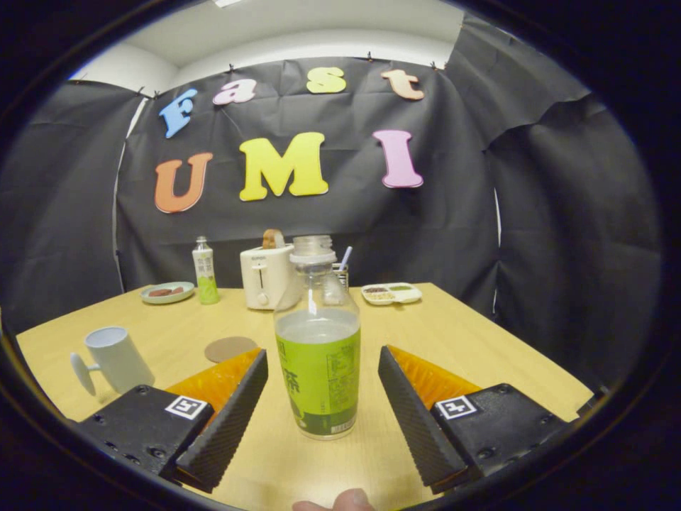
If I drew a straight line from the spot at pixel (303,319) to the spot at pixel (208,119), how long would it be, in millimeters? 1167
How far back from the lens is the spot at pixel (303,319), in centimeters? 12.9
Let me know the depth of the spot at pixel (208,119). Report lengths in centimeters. 75.0
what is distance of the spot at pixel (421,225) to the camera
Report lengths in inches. 30.8
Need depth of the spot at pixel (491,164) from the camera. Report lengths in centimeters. 70.0
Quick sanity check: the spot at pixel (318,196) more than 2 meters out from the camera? no
